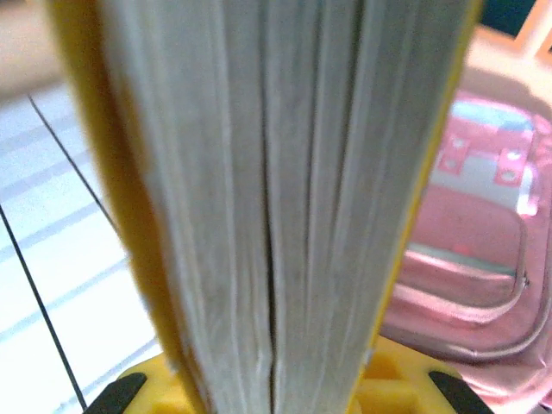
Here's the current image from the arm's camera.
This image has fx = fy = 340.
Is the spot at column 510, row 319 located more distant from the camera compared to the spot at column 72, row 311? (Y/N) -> N
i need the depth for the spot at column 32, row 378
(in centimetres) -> 30.4 centimeters
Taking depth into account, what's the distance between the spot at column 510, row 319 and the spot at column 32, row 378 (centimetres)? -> 40.7 centimeters
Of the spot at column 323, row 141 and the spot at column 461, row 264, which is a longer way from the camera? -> The spot at column 461, row 264
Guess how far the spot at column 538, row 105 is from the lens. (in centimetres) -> 46.9 centimeters
